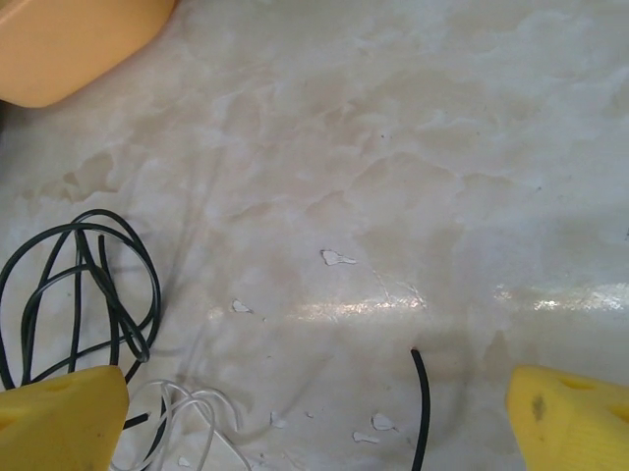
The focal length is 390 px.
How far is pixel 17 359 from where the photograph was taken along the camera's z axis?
0.23 metres

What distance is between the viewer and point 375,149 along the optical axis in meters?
0.17

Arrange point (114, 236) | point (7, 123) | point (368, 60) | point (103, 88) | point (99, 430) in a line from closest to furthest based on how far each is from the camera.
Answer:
point (99, 430)
point (368, 60)
point (114, 236)
point (103, 88)
point (7, 123)

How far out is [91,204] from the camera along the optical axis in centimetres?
22.8

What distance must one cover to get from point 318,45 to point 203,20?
75 mm

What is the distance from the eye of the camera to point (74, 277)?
22.5 centimetres

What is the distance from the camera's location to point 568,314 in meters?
0.14

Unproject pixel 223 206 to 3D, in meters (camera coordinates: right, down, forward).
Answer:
(-0.047, -0.017, 0.198)

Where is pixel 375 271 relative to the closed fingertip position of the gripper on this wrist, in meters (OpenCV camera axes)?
(0.026, -0.022, 0.075)

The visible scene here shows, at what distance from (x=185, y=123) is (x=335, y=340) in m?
0.14

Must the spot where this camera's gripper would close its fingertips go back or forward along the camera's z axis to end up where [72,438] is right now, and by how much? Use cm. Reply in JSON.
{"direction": "back", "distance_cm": 1.9}

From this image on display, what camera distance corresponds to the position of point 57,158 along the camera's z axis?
24.2cm

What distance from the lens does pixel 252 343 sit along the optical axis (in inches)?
7.20

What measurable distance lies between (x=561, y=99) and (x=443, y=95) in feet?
0.15

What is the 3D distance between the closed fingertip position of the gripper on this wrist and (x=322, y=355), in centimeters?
7.9

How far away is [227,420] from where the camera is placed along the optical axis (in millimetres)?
182

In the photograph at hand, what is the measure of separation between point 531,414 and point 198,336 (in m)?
0.15

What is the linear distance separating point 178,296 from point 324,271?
0.08 m

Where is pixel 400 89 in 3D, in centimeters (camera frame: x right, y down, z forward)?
(3.9, -6.8, 17.5)

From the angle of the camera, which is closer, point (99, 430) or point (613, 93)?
point (99, 430)

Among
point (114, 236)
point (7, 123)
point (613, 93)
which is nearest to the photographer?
point (613, 93)

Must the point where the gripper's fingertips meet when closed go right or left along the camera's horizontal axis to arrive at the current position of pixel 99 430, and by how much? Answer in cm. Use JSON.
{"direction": "left", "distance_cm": 4.7}

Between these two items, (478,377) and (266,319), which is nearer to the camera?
(478,377)

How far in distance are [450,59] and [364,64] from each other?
0.128 feet

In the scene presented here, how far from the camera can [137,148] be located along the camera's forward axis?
0.727 feet

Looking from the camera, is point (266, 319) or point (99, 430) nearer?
point (99, 430)

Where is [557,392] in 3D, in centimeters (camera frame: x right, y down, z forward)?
(4.9, 3.1, 7.7)
